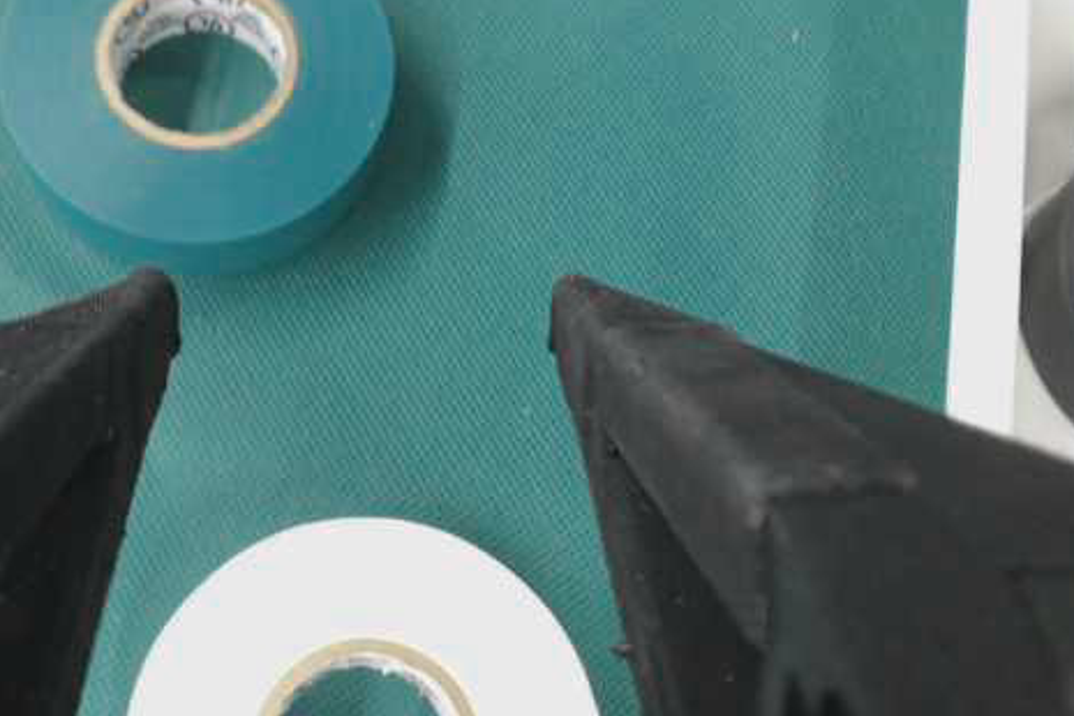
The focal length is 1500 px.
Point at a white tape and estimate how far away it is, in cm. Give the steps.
Position in the image: (340, 594)
Endpoints: (162, 630), (559, 627)
Size in pixels = sqrt((559 - 162)^2 + (630 - 627)^2) = 397 px
Real size ≈ 6.3 cm
Depth = focal length * real size / size in pixels = 1500 * 6.3 / 397 = 23.8 cm
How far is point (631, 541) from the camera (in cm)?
12.9
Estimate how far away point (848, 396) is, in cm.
11.0
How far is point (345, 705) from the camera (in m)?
0.25
